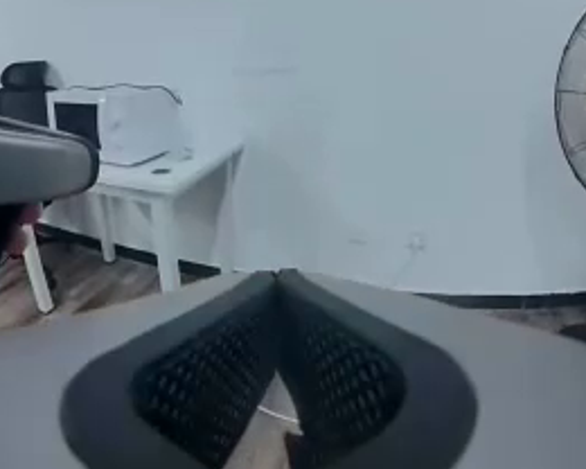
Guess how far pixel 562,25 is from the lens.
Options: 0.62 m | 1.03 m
1.03 m
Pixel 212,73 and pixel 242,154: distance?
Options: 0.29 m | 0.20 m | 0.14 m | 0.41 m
0.41 m
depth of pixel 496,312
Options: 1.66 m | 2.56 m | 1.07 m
1.66 m
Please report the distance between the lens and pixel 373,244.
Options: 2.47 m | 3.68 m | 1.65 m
1.65 m
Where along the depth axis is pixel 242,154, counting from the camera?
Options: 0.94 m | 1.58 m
1.58 m
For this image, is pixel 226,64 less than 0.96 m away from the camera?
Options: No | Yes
No
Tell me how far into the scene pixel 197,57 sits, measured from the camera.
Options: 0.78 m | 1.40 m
1.40 m
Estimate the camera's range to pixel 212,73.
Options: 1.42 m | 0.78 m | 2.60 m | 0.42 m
1.42 m
